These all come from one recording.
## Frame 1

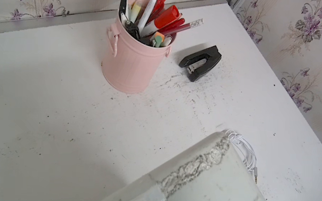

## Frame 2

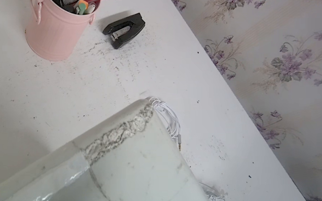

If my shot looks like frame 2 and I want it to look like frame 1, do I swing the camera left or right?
left
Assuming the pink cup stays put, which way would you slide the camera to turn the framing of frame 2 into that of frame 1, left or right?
left
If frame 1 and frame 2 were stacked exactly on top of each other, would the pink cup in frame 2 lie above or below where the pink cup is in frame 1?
above
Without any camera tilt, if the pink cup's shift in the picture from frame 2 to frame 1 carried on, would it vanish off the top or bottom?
bottom
